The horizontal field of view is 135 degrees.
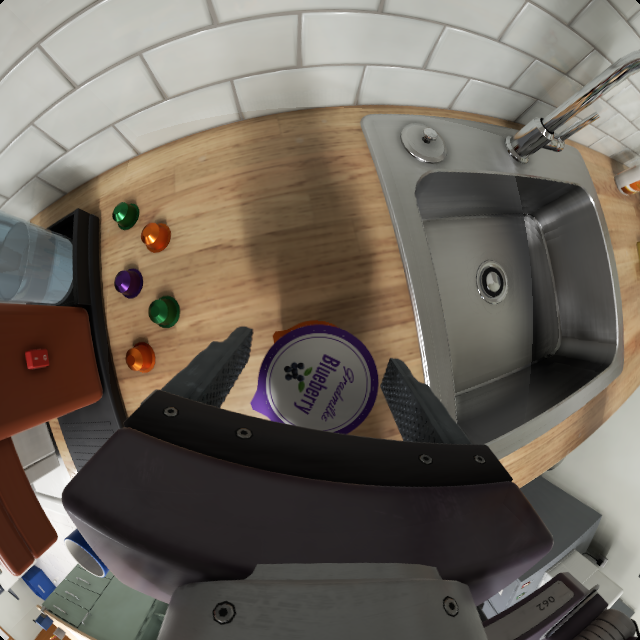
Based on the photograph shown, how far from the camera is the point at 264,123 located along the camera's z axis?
0.279m

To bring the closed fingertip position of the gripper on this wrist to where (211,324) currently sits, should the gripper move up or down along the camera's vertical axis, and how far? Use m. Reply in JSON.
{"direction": "up", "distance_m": 0.022}

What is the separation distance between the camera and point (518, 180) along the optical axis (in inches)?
12.49

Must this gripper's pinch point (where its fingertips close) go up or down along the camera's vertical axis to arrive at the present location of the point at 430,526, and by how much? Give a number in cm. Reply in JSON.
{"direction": "down", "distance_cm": 1.6}

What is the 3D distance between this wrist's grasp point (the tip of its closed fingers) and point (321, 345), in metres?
0.038

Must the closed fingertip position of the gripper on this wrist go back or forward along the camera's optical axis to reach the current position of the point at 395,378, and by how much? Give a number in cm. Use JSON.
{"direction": "back", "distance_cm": 2.1}

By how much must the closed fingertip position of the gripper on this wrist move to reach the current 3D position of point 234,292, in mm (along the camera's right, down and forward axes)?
(-90, -56, 94)

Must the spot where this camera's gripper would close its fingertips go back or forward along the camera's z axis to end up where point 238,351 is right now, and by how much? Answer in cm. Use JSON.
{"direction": "back", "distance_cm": 4.1}

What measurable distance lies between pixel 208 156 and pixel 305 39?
182mm

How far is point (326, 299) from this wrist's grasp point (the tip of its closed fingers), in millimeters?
111

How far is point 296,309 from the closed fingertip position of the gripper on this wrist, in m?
0.108

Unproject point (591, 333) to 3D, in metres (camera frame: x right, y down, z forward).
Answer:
(0.612, 0.030, 0.391)

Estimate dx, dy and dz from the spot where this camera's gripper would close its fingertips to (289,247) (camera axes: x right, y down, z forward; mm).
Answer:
(-32, -105, 98)

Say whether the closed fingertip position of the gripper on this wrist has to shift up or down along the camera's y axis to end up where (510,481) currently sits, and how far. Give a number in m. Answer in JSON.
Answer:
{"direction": "down", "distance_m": 0.022}

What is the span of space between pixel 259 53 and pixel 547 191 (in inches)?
21.10

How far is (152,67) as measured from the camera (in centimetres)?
14.3

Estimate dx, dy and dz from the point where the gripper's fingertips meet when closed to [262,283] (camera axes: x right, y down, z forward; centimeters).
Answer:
(-6.0, -6.6, 9.6)

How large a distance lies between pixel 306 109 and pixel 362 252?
21.4cm

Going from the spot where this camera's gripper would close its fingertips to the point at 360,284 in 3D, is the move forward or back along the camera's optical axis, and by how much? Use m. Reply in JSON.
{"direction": "forward", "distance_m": 0.102}

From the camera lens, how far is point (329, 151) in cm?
28.4
